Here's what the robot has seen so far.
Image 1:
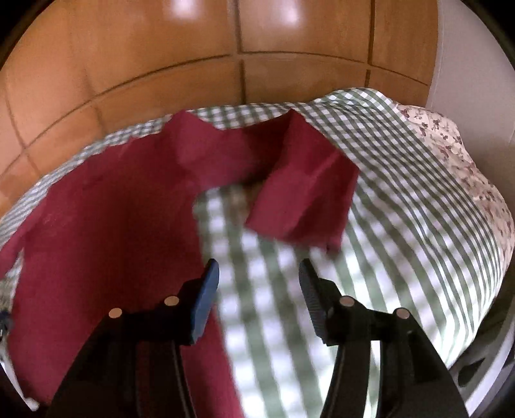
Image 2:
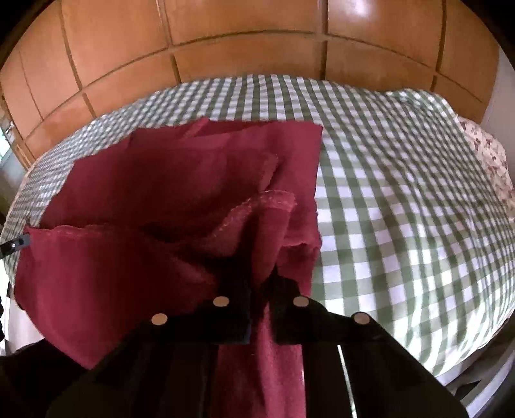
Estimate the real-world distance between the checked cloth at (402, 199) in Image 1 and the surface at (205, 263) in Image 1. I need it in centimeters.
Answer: 26.3 cm or so.
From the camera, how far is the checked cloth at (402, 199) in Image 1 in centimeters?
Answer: Approximately 22.2 cm.
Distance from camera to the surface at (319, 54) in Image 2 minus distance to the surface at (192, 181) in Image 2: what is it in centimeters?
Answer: The gap is 17.9 cm.
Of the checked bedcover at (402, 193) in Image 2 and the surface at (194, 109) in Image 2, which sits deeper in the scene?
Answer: The surface at (194, 109) in Image 2.
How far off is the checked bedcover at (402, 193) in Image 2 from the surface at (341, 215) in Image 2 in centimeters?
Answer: My estimate is 9.7 cm.
